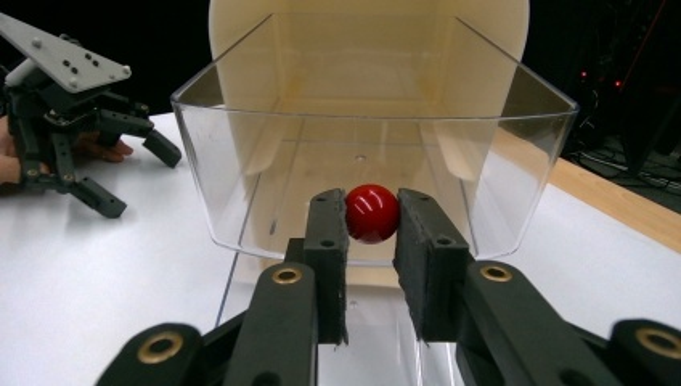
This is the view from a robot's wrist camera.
**How far does the camera sit from the spot at pixel (620, 121)?**
Approx. 168.8 centimetres.

**Distance between the spot at pixel (585, 103) and the spot at pixel (29, 55) please**
Approx. 195.6 centimetres.

**Point to the red ball handle.**
(370, 214)

